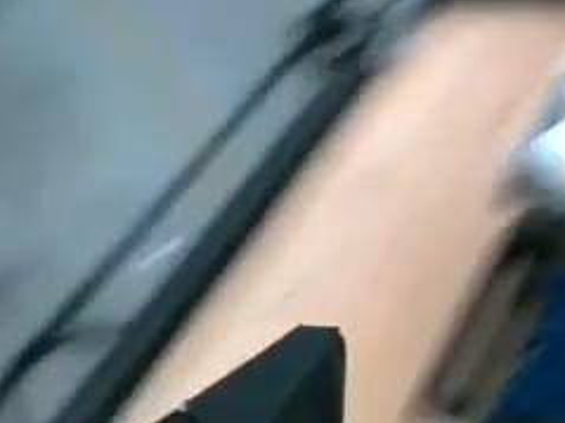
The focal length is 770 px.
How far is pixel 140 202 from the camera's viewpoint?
2118mm

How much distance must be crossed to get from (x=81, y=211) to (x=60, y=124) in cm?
51.5

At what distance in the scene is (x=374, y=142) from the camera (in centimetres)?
51.3

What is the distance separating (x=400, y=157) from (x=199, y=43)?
7.477 ft

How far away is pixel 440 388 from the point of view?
0.30 metres

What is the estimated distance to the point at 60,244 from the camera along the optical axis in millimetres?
2101

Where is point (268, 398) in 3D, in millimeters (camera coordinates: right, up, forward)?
(-1, -19, 79)

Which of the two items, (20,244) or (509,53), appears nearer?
(509,53)

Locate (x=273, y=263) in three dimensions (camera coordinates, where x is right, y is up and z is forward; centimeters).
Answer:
(-0.4, -3.1, 46.7)

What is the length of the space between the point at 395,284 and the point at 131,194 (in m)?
1.80

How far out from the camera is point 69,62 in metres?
2.90

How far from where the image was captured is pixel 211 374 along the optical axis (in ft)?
1.38

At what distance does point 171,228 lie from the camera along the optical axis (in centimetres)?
198.2

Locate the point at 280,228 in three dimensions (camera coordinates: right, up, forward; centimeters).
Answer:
(0.0, -1.0, 48.6)

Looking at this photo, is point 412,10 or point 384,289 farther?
point 412,10

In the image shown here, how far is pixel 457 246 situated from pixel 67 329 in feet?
5.10

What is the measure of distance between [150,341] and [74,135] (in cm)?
215.3

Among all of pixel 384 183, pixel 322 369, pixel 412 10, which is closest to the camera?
pixel 322 369

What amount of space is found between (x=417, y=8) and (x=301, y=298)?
27.7 centimetres

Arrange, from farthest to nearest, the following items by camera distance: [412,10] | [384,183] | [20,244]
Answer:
[20,244] → [412,10] → [384,183]

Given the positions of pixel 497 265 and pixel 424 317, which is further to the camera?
pixel 424 317

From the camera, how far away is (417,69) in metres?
0.56

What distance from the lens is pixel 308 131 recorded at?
0.53 metres
